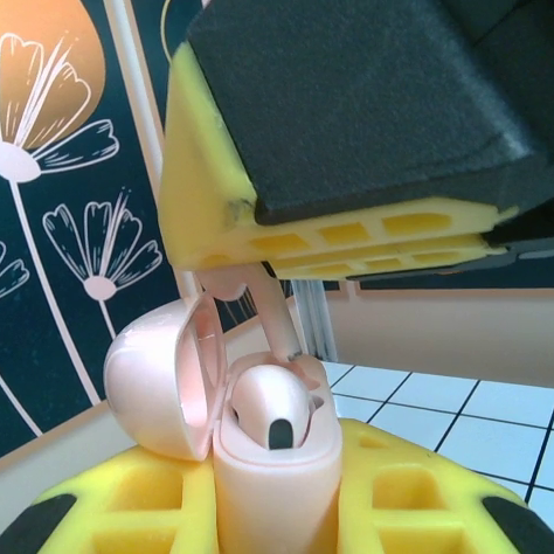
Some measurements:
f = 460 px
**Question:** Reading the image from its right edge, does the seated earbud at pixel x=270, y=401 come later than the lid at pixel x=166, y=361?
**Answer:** no

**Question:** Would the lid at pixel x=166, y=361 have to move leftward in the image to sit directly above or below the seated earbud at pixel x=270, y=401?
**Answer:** no

